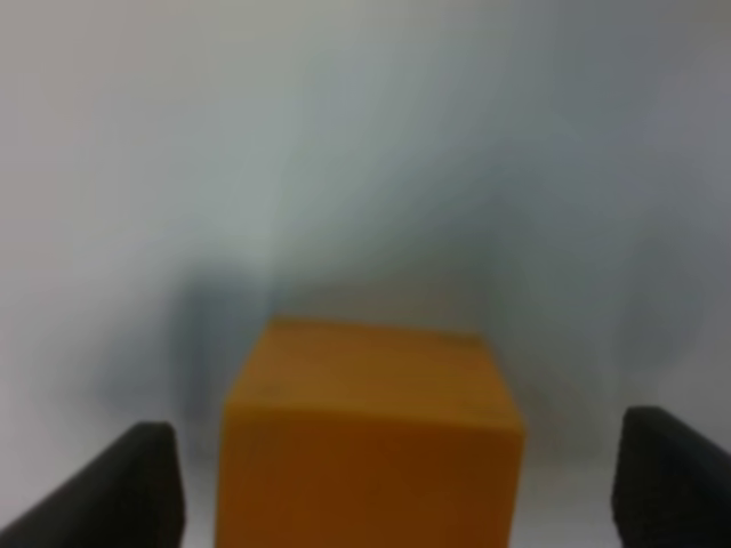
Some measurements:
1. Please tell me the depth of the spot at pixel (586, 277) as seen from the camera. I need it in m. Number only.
0.128
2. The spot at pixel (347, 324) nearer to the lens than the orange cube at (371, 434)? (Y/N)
N
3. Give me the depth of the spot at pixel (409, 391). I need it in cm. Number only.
10.1
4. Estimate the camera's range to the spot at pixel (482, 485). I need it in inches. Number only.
3.7
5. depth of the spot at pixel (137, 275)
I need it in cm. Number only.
12.7
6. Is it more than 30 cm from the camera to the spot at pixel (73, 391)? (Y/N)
N
